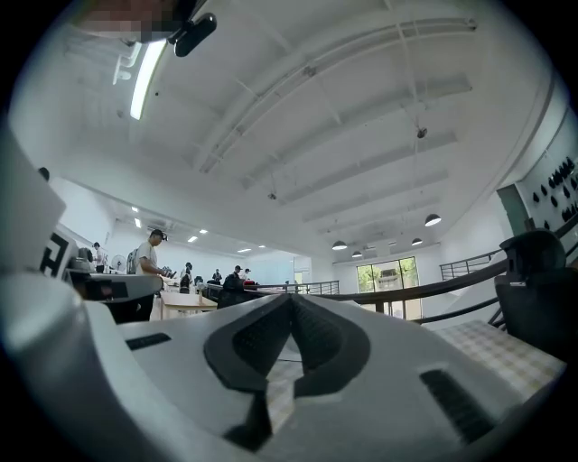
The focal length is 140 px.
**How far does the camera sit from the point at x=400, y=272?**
That's 546 centimeters.

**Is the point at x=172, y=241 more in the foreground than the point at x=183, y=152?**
No

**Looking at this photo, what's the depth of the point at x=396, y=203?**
Around 434 centimeters.

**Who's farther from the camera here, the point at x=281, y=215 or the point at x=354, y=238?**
the point at x=354, y=238

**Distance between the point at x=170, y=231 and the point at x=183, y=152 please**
The distance is about 415 centimeters.

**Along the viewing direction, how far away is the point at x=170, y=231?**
Looks like 482 centimeters.

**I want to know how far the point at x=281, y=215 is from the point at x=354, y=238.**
The distance is about 435 centimeters.

